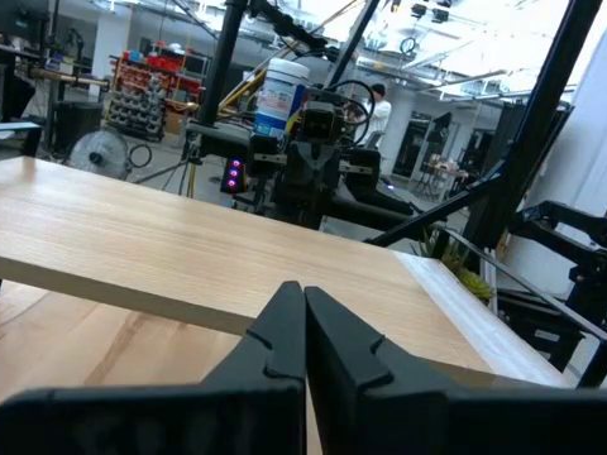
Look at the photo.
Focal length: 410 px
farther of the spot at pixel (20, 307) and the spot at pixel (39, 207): The spot at pixel (20, 307)
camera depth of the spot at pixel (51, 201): 0.269 m
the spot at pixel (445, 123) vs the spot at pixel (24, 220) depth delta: 3.306 m
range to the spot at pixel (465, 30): 3.520 m
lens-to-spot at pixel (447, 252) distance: 0.753 m
